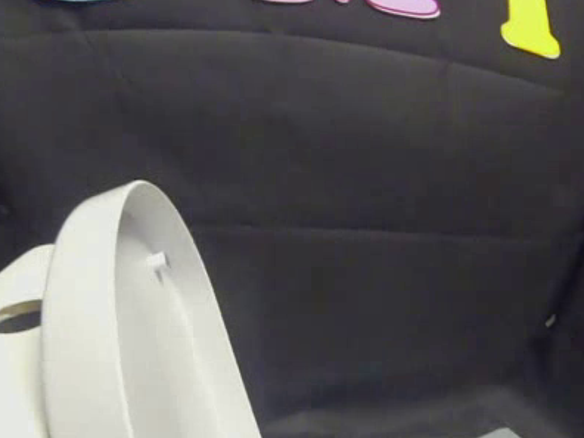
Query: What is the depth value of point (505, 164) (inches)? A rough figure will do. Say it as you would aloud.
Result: Thirty-seven inches.
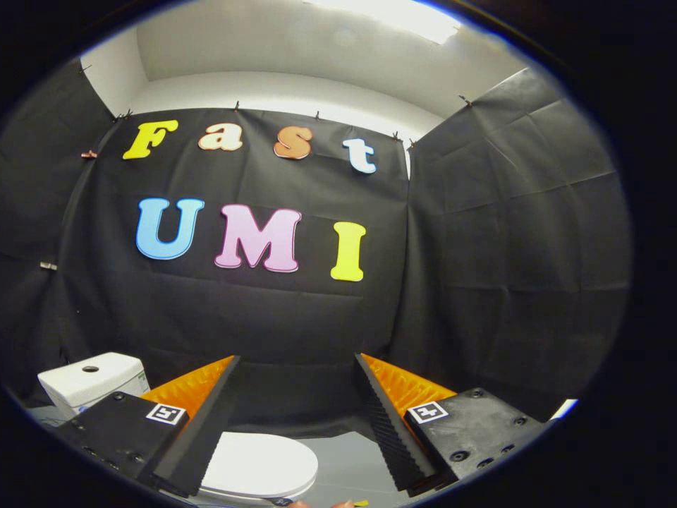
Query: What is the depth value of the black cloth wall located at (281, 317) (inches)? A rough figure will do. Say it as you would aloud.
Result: Thirty-five inches.
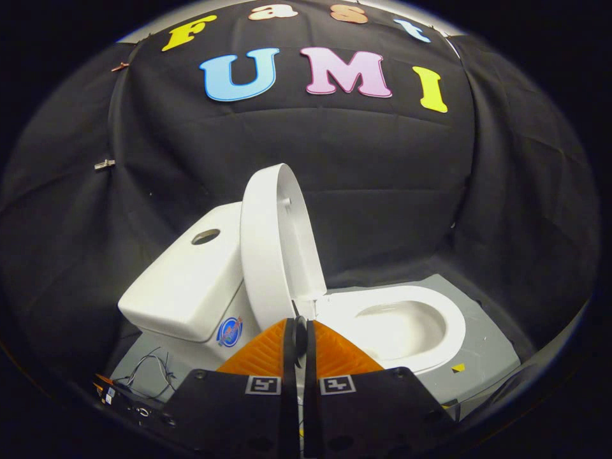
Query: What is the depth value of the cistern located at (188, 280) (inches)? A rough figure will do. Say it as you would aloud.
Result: Seven inches.
